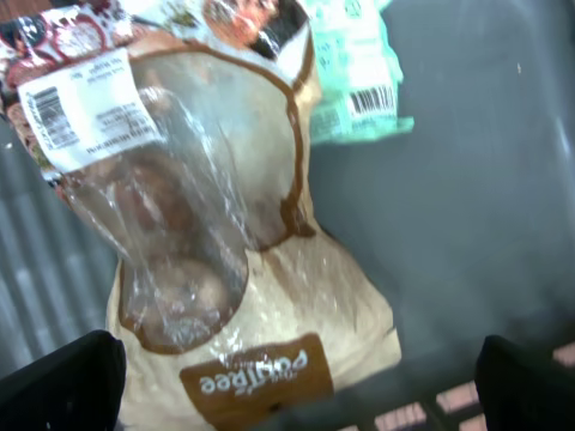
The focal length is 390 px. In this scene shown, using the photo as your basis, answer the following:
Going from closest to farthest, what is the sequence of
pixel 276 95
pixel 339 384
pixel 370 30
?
pixel 276 95, pixel 370 30, pixel 339 384

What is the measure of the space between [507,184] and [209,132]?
0.174 m

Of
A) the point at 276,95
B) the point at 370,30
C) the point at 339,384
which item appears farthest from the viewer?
the point at 339,384

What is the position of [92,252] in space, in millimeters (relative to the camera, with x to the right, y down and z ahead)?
(-104, 20, 211)

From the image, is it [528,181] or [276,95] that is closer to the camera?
[276,95]

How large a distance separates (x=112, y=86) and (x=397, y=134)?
147mm

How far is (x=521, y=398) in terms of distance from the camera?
7.6 cm

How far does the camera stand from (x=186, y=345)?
0.184 m

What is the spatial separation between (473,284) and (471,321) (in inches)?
0.87

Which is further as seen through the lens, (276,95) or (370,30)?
(370,30)

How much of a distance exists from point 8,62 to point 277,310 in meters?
0.154

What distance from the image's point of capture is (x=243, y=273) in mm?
177

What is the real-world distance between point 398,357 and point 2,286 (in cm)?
21.8

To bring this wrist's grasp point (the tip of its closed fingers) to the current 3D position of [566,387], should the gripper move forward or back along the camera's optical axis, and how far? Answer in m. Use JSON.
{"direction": "back", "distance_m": 0.029}

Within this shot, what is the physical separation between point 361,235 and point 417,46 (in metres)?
0.112

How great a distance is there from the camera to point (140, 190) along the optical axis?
0.167 meters

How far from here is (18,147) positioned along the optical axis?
8.01 inches

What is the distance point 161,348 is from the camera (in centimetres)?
18.6

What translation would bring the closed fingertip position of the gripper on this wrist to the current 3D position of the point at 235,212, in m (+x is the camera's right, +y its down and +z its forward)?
(-0.025, -0.035, 0.077)

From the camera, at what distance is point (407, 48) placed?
0.217 m

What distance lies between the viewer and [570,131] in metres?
0.219

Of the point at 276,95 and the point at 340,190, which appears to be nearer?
the point at 276,95

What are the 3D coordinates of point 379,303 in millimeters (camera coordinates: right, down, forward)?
(50, 48, 211)

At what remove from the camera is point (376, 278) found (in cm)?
22.4

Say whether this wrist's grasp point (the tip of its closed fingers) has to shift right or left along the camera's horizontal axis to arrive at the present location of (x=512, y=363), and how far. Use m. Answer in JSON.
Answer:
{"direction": "right", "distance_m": 0.045}

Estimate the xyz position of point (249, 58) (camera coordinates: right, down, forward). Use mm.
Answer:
(-15, -64, 159)

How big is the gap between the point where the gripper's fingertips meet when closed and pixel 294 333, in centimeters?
9.4
